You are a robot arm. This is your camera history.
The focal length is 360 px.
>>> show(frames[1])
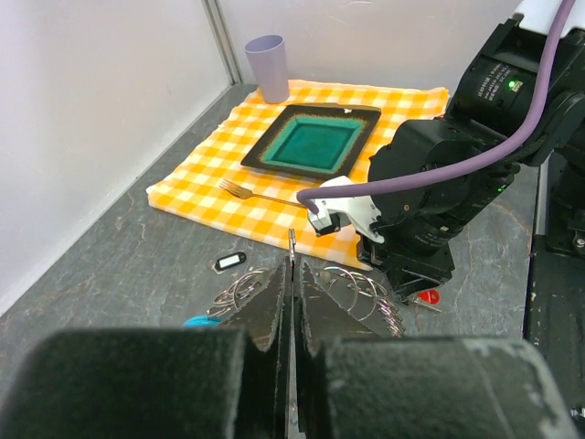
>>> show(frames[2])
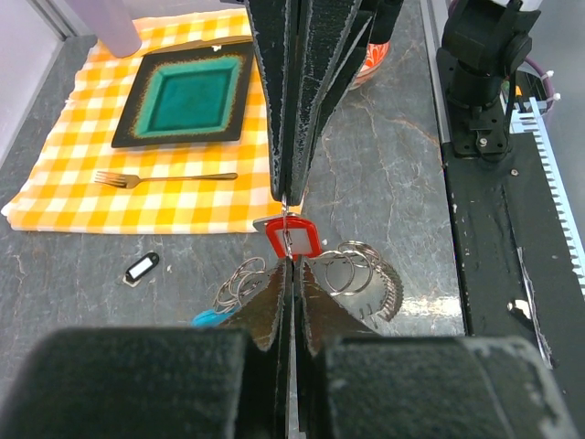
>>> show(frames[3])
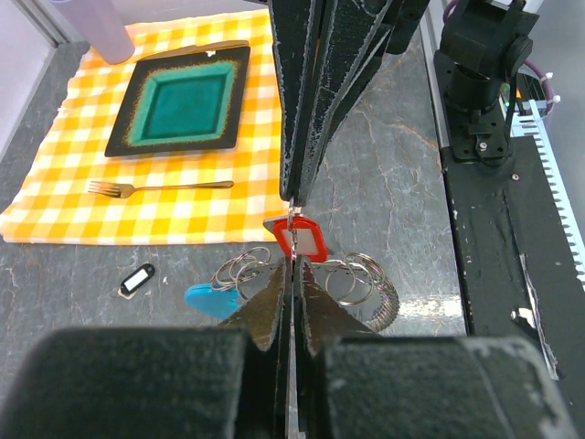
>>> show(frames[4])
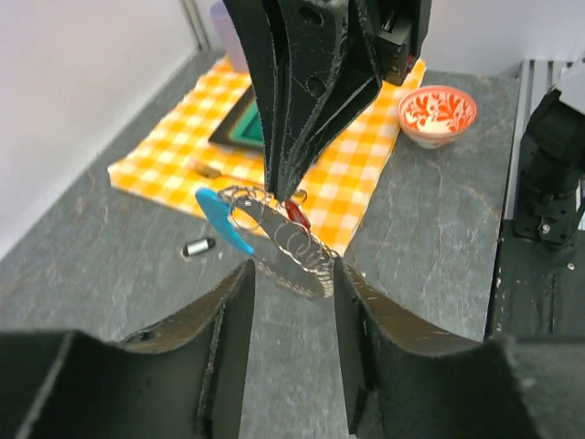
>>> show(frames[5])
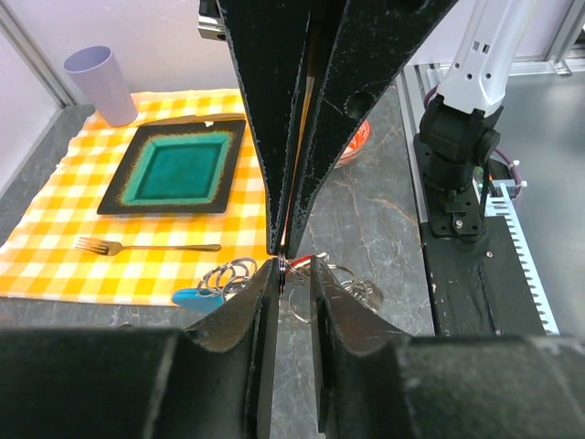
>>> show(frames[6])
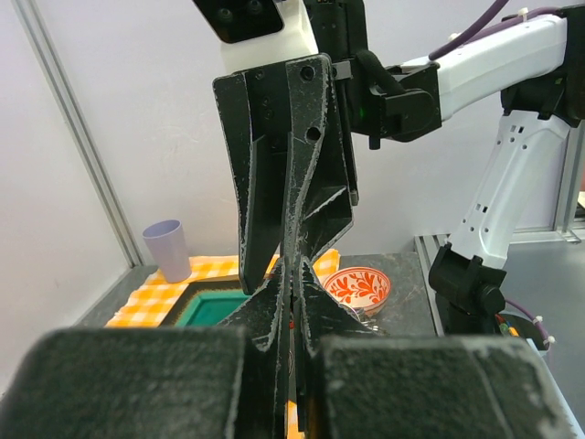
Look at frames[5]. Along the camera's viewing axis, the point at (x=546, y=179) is 52cm out.
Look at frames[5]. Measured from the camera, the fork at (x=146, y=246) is 52cm away.
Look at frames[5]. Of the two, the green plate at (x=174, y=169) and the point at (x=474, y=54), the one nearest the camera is the point at (x=474, y=54).
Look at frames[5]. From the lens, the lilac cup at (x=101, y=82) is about 62cm away.
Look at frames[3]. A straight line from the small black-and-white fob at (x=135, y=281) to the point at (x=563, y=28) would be 70cm long.
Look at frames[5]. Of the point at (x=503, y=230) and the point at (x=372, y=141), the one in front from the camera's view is the point at (x=503, y=230).
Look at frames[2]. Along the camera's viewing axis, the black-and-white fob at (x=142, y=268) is 46cm out.
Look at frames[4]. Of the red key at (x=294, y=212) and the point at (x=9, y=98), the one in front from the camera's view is the red key at (x=294, y=212).
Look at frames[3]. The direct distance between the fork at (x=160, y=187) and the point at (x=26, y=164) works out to 27cm.
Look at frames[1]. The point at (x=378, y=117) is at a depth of 68cm.
